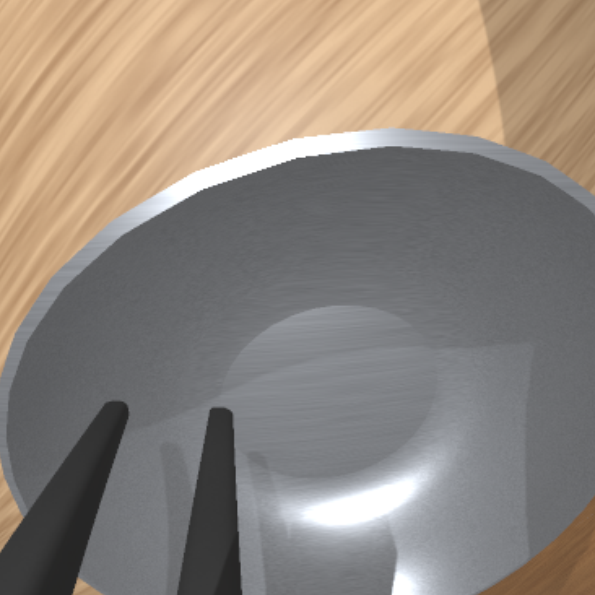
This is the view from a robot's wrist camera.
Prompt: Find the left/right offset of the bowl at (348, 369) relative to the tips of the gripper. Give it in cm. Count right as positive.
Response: 5.2

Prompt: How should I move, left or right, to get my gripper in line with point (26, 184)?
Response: left

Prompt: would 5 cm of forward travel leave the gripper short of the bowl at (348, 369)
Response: No.

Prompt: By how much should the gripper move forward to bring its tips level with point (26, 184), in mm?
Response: 36

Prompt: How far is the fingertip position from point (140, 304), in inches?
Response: 1.1

